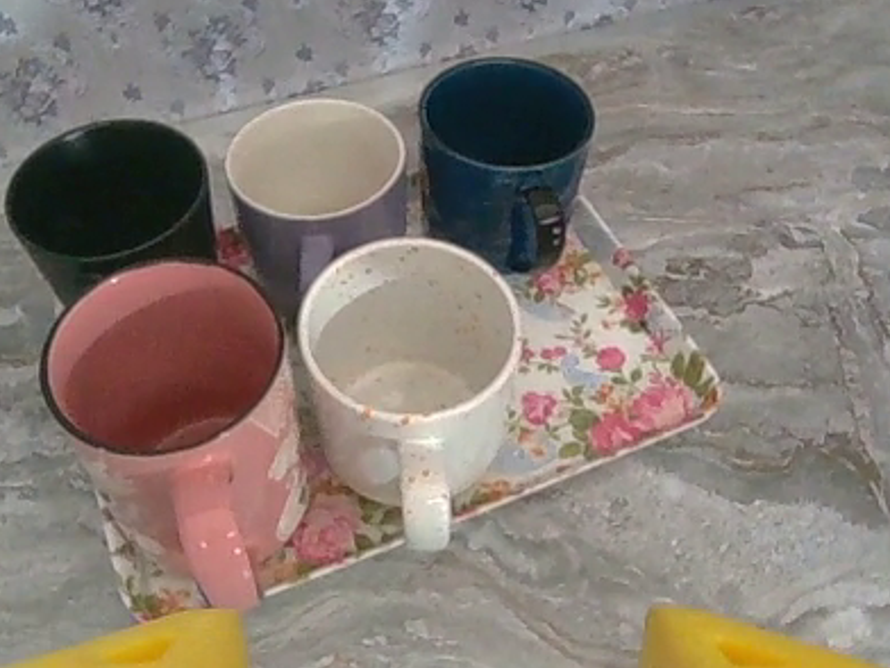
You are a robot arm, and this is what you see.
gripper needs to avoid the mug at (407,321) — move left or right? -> right
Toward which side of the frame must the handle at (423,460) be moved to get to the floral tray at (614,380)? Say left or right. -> right
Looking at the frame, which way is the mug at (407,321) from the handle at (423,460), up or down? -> up
